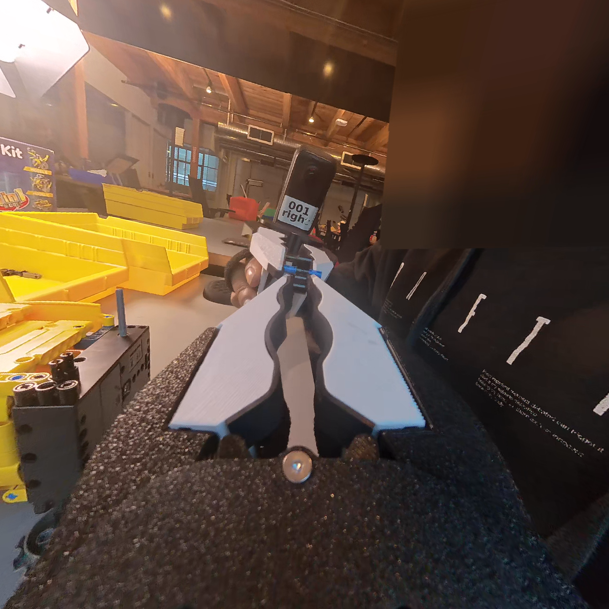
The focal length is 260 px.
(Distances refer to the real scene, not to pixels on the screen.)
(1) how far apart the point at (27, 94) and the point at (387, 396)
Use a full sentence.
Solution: Going straight from the point at (27, 94) to the point at (387, 396) covers 88.9 centimeters.
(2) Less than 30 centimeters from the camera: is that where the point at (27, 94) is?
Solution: no
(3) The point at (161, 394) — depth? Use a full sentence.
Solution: The distance from the camera to the point at (161, 394) is 7.1 centimeters.
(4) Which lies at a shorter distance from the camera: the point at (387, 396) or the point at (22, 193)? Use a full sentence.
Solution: The nearer to the camera, of the point at (387, 396) and the point at (22, 193), is the point at (387, 396).
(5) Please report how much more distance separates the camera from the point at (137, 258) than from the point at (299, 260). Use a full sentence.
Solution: The difference in camera distance, the point at (137, 258) minus the point at (299, 260), is 31.7 centimeters.
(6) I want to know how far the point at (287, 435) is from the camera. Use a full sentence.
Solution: The distance from the camera to the point at (287, 435) is 25.5 centimeters.
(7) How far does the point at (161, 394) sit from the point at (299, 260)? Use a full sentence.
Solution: In the real scene, the point at (299, 260) and the point at (161, 394) are separated by 10.9 centimeters, point to point.
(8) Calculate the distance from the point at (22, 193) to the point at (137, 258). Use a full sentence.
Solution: The distance from the point at (22, 193) to the point at (137, 258) is 32.4 centimeters.
